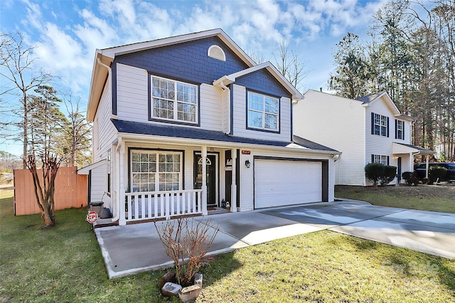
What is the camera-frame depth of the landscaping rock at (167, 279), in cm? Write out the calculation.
Edge pixels: (159, 282), (175, 275)
True span across the line of sight: about 25.6 cm
Span in pixels = sqrt((175 - 159)^2 + (282 - 275)^2) = 17 px
Focal length: about 220 px
Distance = focal length * true span / span in pixels = 220 * 25.6 / 17 = 331.3 cm
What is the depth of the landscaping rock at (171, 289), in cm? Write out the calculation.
Edge pixels: (161, 289), (181, 289)
True span across the line of sight: about 27.6 cm
Span in pixels = 181 - 161 = 20 px
Distance = focal length * true span / span in pixels = 220 * 27.6 / 20 = 303.6 cm
